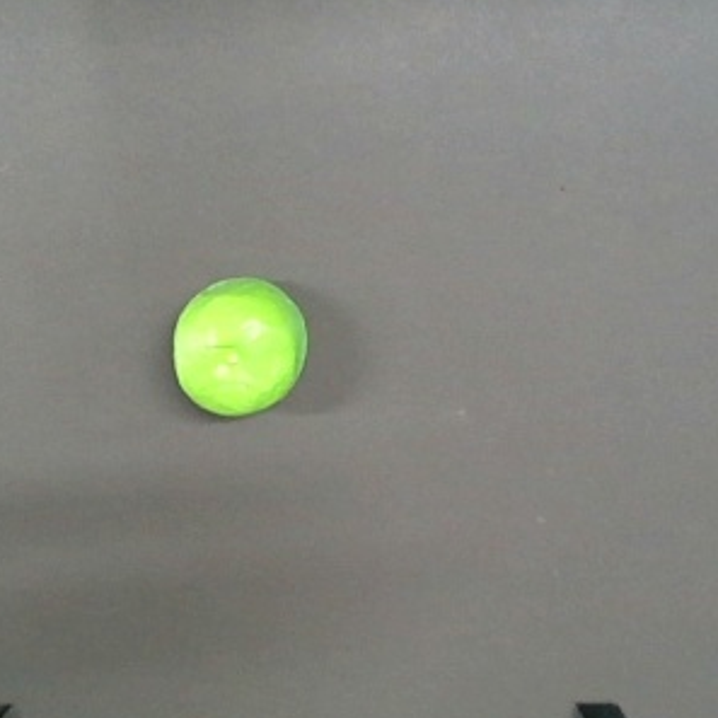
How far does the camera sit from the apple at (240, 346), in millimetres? 500 mm.
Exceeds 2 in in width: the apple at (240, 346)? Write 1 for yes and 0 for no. 1
